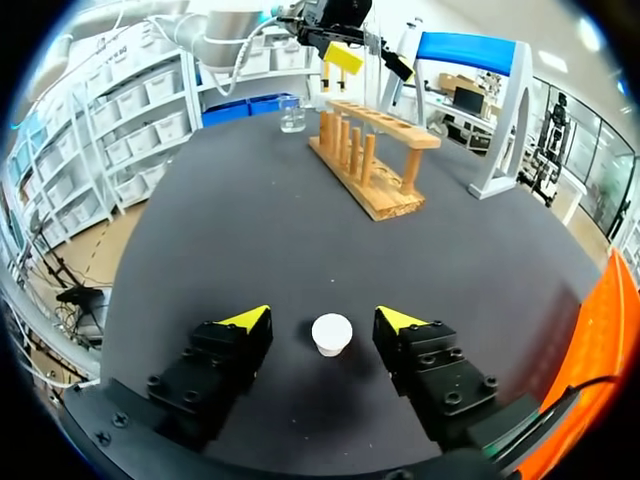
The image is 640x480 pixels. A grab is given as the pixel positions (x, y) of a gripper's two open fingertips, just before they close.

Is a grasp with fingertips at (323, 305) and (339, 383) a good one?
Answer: Yes

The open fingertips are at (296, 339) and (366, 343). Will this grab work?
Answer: Yes

